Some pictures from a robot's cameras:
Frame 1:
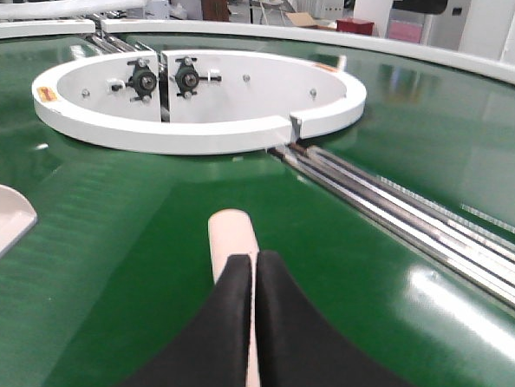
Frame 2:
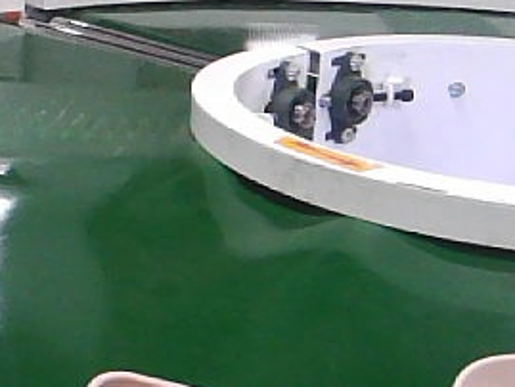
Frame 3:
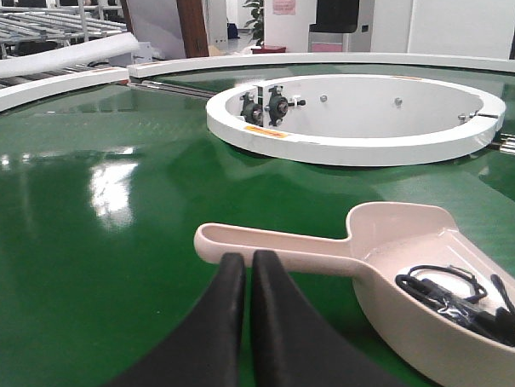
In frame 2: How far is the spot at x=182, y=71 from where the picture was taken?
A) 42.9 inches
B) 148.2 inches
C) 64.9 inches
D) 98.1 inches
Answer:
A
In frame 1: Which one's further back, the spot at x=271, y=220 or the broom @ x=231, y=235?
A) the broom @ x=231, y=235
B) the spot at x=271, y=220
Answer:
B
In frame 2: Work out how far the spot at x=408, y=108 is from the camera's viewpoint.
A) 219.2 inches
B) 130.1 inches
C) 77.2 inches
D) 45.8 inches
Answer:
D
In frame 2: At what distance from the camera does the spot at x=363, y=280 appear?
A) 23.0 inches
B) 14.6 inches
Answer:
A
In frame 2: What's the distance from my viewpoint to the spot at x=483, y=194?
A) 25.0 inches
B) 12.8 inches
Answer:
A
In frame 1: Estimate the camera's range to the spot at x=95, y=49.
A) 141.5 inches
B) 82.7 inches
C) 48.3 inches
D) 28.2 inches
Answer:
C
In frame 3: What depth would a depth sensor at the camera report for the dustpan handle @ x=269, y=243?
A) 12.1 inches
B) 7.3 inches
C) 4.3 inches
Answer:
A
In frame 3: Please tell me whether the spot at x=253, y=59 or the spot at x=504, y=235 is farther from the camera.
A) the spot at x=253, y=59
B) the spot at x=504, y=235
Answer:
A
